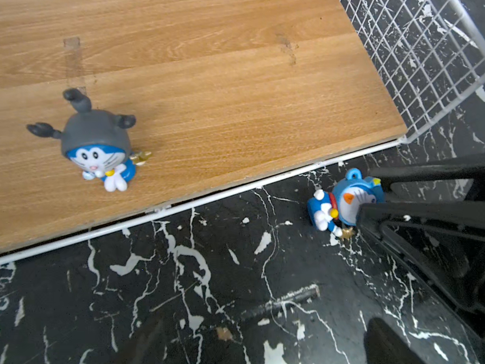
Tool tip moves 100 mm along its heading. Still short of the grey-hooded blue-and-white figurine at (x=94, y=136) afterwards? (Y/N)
N.

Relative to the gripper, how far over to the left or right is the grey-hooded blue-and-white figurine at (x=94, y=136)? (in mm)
Left by 78 mm.

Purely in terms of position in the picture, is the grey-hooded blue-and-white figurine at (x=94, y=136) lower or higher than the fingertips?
Higher.

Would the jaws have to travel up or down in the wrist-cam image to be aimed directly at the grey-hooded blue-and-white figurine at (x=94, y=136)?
Up.

